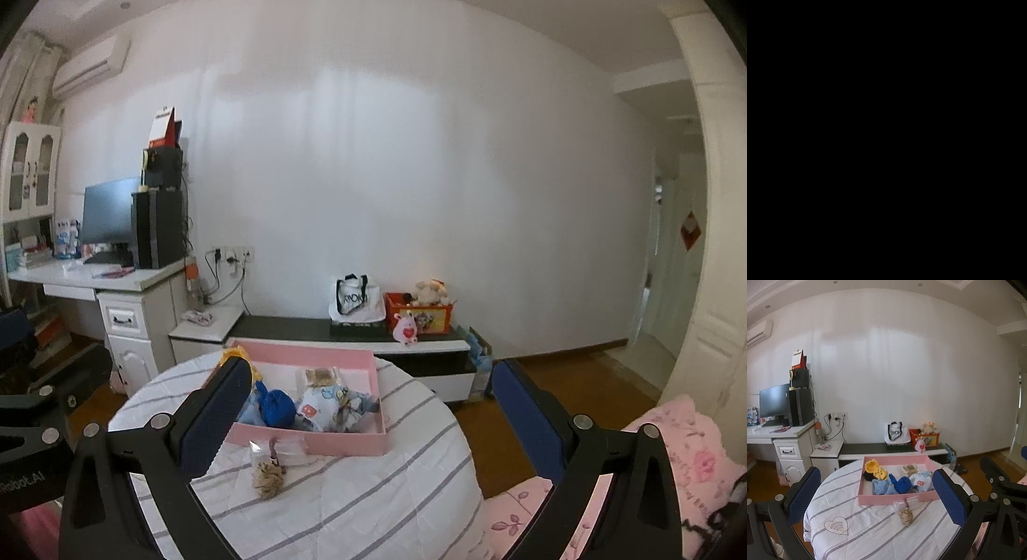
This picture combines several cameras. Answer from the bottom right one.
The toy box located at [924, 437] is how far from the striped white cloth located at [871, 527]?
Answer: Looks like 129.0 cm.
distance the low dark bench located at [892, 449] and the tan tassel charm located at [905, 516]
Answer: About 116.7 cm apart.
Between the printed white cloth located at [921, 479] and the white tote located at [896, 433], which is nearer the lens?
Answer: Pretty sure it's the printed white cloth.
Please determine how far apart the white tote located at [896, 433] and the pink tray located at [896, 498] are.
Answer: Just about 115.4 cm.
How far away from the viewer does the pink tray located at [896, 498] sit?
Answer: 35.3 cm.
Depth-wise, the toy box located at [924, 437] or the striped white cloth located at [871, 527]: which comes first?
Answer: That would be the striped white cloth.
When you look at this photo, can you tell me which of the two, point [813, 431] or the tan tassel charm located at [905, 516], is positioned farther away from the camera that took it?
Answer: point [813, 431]
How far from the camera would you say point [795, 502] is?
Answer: Depth: 5.5 cm.
